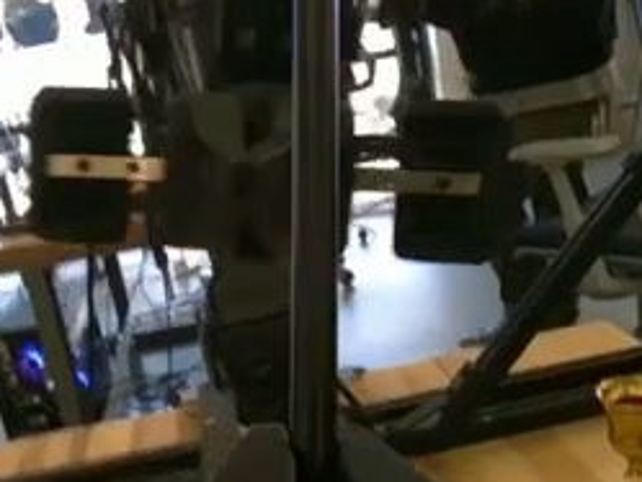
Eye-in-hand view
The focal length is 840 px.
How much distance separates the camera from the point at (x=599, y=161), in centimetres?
~224.0 centimetres

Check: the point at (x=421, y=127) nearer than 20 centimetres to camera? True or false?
False

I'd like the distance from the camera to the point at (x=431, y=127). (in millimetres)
~325 millimetres

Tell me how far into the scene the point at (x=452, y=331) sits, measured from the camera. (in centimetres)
~309.8 centimetres

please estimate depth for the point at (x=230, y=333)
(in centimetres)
~63.2 centimetres

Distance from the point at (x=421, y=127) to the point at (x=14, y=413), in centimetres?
~242.2 centimetres

